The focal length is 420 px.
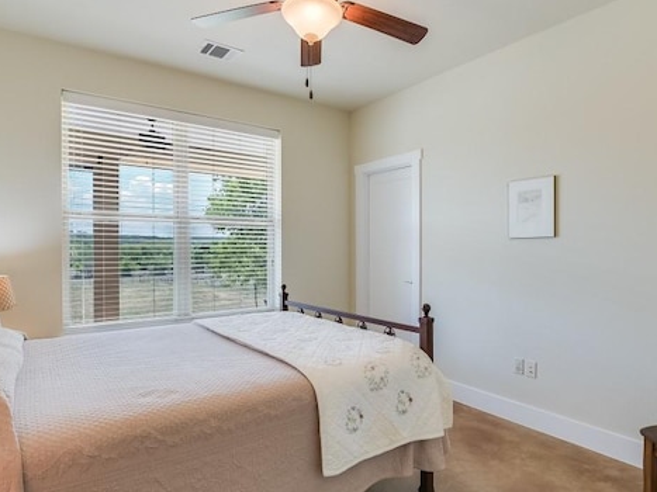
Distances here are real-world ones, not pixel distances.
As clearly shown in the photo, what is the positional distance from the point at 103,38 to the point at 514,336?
3682mm

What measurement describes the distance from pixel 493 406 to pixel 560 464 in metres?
0.78

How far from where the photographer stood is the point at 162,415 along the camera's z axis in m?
1.41

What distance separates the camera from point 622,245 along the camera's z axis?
258 cm

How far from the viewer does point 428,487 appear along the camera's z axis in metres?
2.18

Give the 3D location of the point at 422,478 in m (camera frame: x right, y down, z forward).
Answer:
(0.49, 1.20, 2.19)

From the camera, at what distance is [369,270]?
4.49m

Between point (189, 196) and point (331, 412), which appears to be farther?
point (189, 196)

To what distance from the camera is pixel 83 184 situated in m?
3.23

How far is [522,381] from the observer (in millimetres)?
3102

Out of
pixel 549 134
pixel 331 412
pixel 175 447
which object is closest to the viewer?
pixel 175 447

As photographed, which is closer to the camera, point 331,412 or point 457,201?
point 331,412

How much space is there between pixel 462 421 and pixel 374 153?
2597 millimetres

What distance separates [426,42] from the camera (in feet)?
10.1

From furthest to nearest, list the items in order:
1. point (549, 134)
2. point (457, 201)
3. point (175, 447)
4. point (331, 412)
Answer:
1. point (457, 201)
2. point (549, 134)
3. point (331, 412)
4. point (175, 447)

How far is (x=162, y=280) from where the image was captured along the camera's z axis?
356cm

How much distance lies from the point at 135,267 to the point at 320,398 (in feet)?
7.71

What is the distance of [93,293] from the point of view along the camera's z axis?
10.7ft

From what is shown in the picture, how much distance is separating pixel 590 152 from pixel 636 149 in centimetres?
26

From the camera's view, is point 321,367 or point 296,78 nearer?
point 321,367

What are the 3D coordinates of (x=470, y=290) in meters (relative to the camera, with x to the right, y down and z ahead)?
(1.16, 0.36, 3.46)

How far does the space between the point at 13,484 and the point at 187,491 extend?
52 cm

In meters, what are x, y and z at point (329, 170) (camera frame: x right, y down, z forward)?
(0.02, -0.80, 4.50)
